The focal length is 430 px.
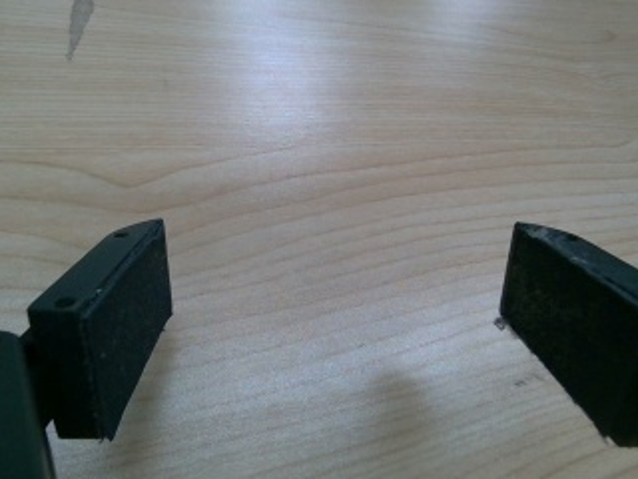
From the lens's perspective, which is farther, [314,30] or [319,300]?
[314,30]

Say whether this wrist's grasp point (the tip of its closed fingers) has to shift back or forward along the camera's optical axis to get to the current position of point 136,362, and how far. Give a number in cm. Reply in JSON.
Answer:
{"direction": "back", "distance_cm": 3.4}

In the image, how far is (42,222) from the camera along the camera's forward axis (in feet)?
0.384

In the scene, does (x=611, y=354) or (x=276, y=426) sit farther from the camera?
(x=276, y=426)

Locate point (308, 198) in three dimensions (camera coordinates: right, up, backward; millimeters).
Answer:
(-4, 14, -145)

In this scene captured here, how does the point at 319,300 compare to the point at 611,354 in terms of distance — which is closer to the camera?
the point at 611,354

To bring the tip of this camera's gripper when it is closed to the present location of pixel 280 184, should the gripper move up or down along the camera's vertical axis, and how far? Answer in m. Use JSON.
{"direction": "up", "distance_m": 0.020}

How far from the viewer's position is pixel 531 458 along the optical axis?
4.40 inches

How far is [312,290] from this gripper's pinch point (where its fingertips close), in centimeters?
1.9

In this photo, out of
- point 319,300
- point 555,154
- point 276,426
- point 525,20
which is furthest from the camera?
point 525,20

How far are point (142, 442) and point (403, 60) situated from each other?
0.626ft

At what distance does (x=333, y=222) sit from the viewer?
0.463ft

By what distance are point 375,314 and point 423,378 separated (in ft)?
0.069

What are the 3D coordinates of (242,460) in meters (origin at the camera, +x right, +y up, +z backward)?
(-0.017, -0.049, -0.096)

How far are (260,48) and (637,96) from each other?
0.658 ft

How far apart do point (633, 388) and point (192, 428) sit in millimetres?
84

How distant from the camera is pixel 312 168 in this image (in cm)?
15.3

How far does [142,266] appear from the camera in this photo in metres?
0.079

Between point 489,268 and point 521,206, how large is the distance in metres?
0.036

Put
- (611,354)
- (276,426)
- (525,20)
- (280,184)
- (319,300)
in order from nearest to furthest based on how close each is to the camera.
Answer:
(611,354) → (276,426) → (319,300) → (280,184) → (525,20)

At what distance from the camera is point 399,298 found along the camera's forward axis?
0.130 metres

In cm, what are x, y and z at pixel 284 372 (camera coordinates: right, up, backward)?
(-0.9, -3.4, -10.9)

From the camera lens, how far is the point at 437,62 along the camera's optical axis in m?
0.214

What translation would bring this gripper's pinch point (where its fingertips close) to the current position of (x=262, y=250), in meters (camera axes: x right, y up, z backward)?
(-0.020, -0.001, -0.017)

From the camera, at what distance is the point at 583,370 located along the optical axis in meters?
0.076

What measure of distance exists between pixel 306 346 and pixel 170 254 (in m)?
0.046

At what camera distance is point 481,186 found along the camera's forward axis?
16.8 centimetres
